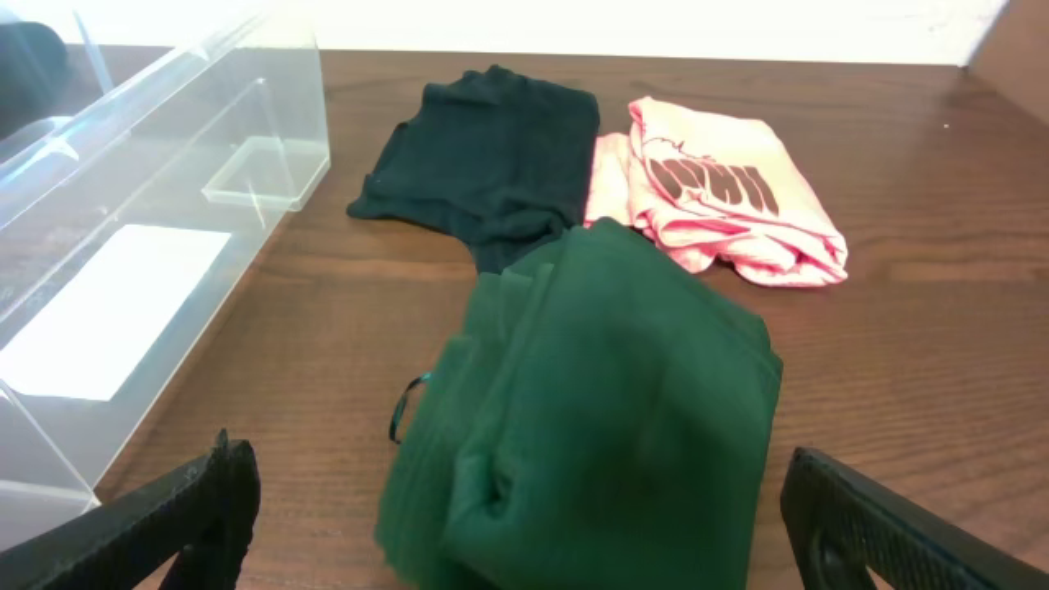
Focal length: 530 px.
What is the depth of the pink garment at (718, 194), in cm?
34.5
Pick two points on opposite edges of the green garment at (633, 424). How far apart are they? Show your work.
Physical size ~ 13.9 cm
Endpoints: (428, 389), (766, 447)
Size in pixels = sqrt((766 - 428)**2 + (447 - 389)**2) = 343 px
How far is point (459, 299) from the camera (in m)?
0.309
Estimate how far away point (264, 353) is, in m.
0.277
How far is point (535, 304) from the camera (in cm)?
20.1
